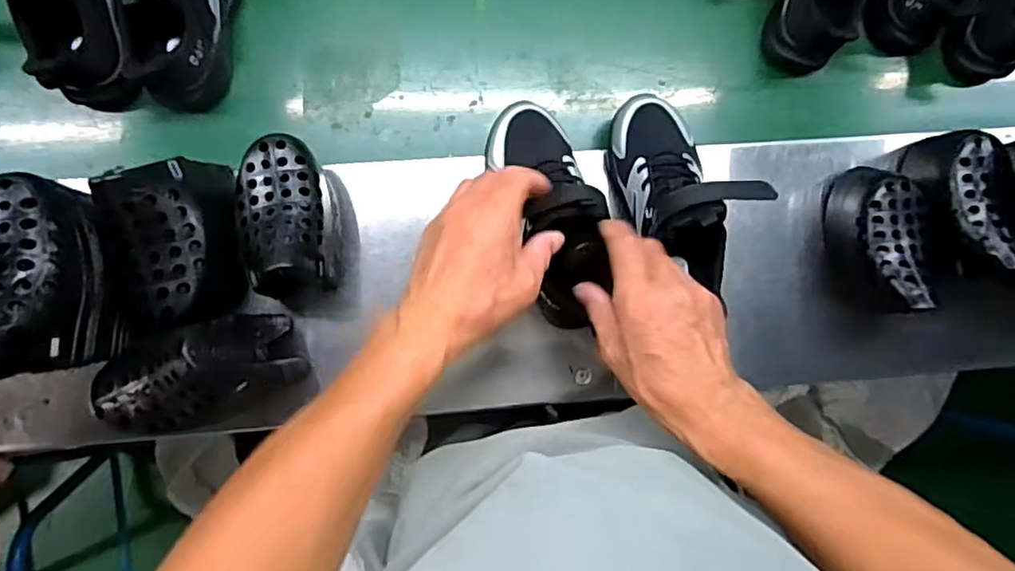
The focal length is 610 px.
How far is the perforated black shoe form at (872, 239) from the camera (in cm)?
55.5
